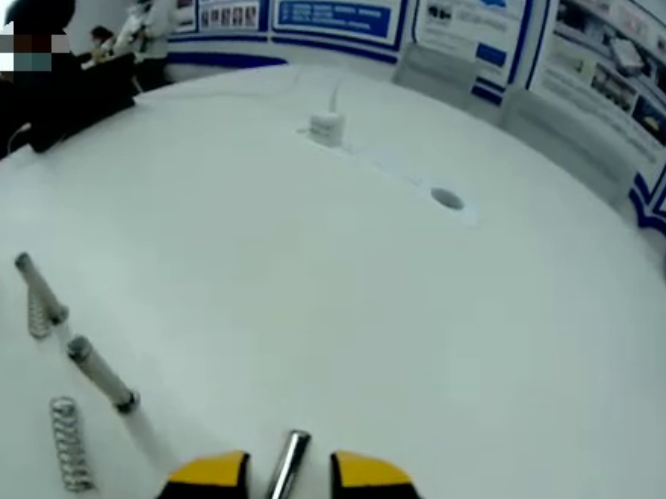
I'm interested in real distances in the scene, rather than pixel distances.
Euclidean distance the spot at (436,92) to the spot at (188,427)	1.903 m
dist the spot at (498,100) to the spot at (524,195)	1.616 m
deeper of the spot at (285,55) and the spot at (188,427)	the spot at (285,55)
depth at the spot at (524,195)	0.418 m
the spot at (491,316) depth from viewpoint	0.219 m
